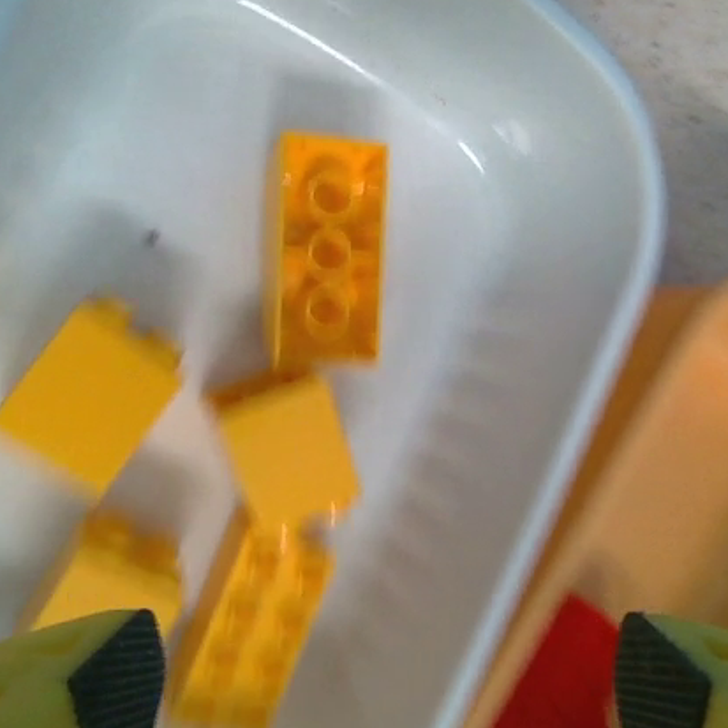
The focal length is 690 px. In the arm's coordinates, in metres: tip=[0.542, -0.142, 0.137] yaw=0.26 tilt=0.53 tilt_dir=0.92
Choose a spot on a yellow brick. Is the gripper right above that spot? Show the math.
Yellow brick: at (279, 422)
Where the gripper would land: (232, 469)
Error right in the image ≈ 0.013 m
Error up in the image ≈ 0.012 m
Image right, in the arm's axes = (cos(yaw), sin(yaw)) = (cos(0.26), sin(0.26)) = (0.966, 0.257)
Image up, in the arm's axes = (-sin(yaw), cos(yaw)) = (-0.257, 0.966)
Move = error right · image right + error up · image up = 0.013 · (0.966, 0.257) + 0.012 · (-0.257, 0.966) = (0.009, 0.015) m
Target = tip + move = (0.542, -0.142) + (0.009, 0.015) = (0.551, -0.127) m
Distance to move = √(0.009² + 0.015²) = 0.017 m
Lined up (within 0.02 m)? 0.017 < 0.02, so yes
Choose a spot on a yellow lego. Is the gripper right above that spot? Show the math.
Yellow lego: at (103, 379)
Where the gripper would land: (232, 469)
Error right in the image ≈ -0.031 m
Error up in the image ≈ 0.026 m
Image right, in the arm's axes = (cos(yaw), sin(yaw)) = (cos(0.26), sin(0.26)) = (0.966, 0.257)
Image up, in the arm's axes = (-sin(yaw), cos(yaw)) = (-0.257, 0.966)
Move = error right · image right + error up · image up = -0.031 · (0.966, 0.257) + 0.026 · (-0.257, 0.966) = (-0.037, 0.017) m
Target = tip + move = (0.542, -0.142) + (-0.037, 0.017) = (0.505, -0.125) m
Distance to move = √((-0.037)² + 0.017²) = 0.041 m
Lined up (within 0.02 m)? 0.041 ≥ 0.02, so no
